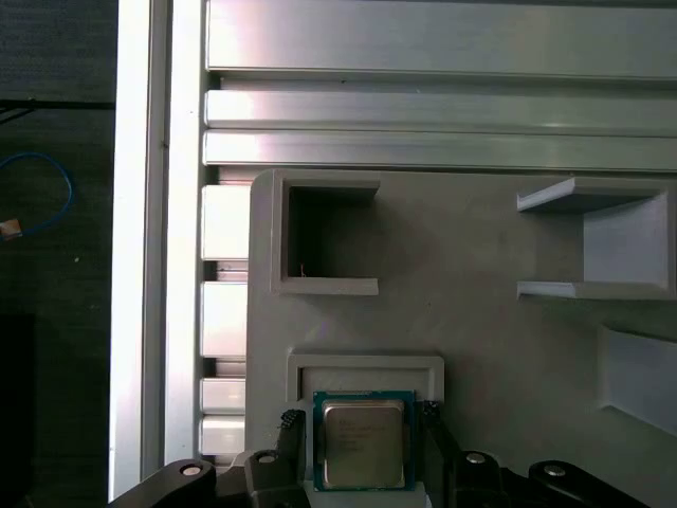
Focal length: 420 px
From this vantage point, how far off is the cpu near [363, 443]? Around 15.1 cm.
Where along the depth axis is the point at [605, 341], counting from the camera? Looks like 16.6 cm.
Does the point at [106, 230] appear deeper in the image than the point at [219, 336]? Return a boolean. true
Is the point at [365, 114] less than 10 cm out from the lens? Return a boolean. false
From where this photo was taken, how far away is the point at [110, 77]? 103.5 cm.
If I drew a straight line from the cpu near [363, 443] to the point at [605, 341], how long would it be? I get 10.5 cm.
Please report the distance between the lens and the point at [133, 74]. About 17.4 cm.
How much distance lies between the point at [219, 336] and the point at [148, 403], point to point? Just about 4.1 cm.
